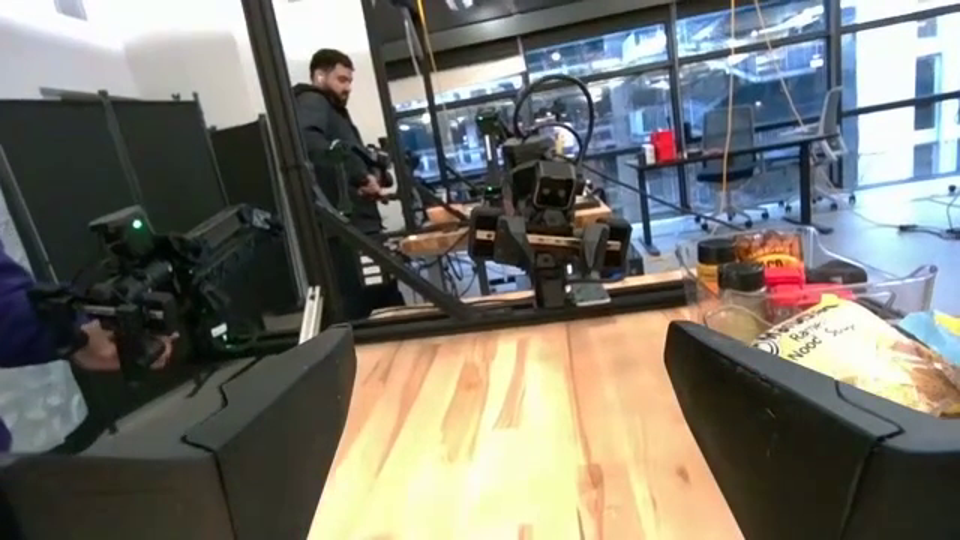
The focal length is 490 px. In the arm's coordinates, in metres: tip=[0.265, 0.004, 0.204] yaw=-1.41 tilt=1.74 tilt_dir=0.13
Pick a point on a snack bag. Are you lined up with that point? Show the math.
Snack bag: pixel (837, 339)
Spot straight below the gripper: below the picture
Gap right in the picture ≈ 0.221 m
Gap up in the picture ≈ 0.219 m
Picture right, in the arm's axes = (cos(yaw), sin(yaw)) = (cos(-1.41), sin(-1.41)) = (0.160, -0.987)
Picture up, in the arm's axes = (-sin(yaw), cos(yaw)) = (0.987, 0.160)
Move = gap right * picture right + gap up * picture up = 0.221 * (0.160, -0.987) + 0.219 * (0.987, 0.160) = (0.252, -0.183) m
Goal = tip + move = (0.265, 0.004) + (0.252, -0.183) = (0.517, -0.179) m
Distance to move = sqrt(0.252^2 + (-0.183)^2) = 0.311 m
Lined up (within 0.02 m)? 0.311 >= 0.02, so no
